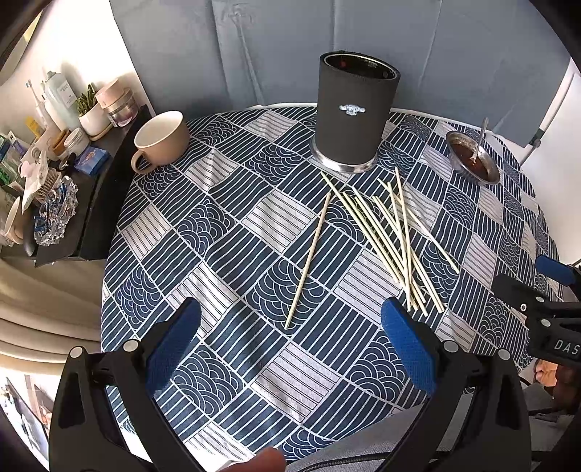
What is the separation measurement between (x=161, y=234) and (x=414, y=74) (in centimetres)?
56.6

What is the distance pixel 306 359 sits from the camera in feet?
0.738

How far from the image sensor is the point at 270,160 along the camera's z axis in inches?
13.82

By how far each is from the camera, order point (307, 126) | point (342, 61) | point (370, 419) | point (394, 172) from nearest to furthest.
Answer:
point (370, 419) → point (342, 61) → point (394, 172) → point (307, 126)

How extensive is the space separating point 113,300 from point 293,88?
50.0 centimetres

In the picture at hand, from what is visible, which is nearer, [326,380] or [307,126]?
[326,380]

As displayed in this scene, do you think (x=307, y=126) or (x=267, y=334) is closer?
(x=267, y=334)

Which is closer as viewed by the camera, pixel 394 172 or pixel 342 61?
pixel 342 61

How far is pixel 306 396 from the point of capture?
0.205 meters

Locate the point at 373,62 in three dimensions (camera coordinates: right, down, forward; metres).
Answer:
(0.123, -0.254, 0.236)

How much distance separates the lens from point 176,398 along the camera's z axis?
198 millimetres

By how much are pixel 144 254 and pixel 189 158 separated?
7.43 inches

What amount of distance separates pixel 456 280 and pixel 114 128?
2.260 ft

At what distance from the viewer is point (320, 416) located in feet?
0.632

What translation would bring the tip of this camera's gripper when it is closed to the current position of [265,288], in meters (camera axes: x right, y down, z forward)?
(-0.028, 0.028, 0.131)

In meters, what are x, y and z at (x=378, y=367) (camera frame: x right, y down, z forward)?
(0.105, 0.155, 0.215)

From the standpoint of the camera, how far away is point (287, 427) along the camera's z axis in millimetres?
187

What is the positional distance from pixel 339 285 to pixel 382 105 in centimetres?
23.5

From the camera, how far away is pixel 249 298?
257mm

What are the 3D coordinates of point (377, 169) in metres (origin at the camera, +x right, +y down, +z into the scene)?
(0.147, -0.112, 0.342)

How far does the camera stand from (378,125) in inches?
10.55

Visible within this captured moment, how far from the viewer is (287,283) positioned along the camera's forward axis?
0.264m

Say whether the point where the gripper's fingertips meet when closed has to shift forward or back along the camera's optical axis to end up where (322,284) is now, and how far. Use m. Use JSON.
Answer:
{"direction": "forward", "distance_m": 0.131}

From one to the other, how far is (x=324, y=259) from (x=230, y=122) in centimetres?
33.1

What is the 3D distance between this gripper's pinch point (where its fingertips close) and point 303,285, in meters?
0.135

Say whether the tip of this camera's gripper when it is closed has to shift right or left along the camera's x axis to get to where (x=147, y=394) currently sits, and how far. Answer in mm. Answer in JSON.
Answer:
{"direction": "left", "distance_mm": 42}

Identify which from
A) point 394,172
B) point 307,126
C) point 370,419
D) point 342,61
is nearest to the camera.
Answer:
point 370,419
